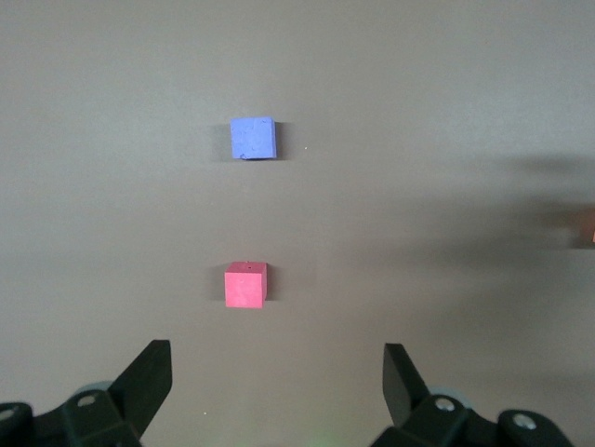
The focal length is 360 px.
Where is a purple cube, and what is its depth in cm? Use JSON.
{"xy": [253, 134], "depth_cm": 53.7}
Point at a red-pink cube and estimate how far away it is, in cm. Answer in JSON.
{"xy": [244, 277], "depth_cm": 57.3}
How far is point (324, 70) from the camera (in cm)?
57.0
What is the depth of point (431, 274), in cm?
62.2
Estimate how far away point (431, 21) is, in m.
0.55
